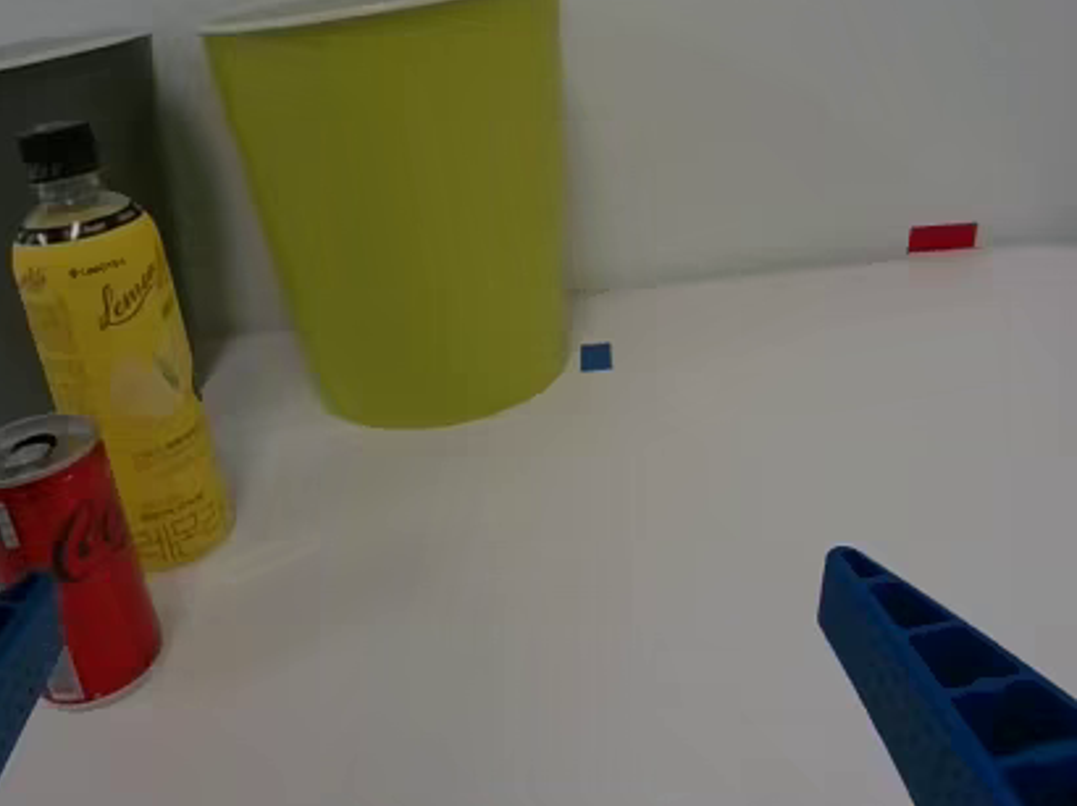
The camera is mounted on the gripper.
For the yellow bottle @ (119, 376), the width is 6 centimetres.
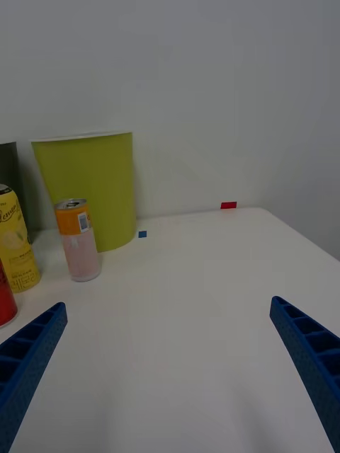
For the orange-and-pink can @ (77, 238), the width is 5 centimetres.
